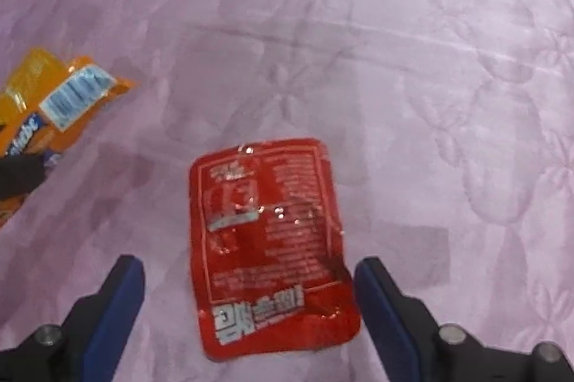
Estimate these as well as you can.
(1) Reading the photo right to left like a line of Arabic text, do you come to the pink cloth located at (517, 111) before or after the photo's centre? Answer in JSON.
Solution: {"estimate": "before"}
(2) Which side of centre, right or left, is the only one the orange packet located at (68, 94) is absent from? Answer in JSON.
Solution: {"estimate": "right"}
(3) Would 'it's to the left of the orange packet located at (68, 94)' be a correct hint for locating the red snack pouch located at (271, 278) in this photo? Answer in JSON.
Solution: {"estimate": "no"}
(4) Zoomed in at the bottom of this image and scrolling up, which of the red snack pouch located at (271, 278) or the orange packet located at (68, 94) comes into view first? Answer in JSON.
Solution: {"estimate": "the red snack pouch"}
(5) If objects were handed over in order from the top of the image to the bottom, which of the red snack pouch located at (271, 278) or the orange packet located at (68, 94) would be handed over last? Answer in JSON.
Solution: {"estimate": "the red snack pouch"}
